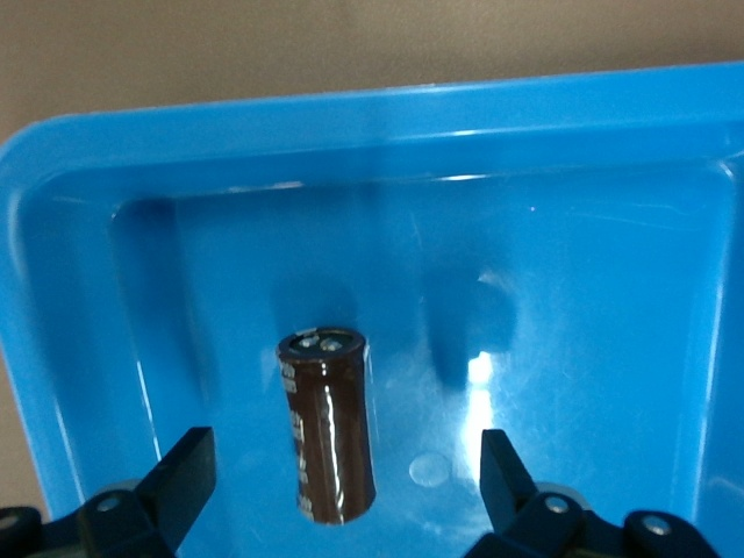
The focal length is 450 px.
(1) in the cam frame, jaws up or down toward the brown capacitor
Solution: up
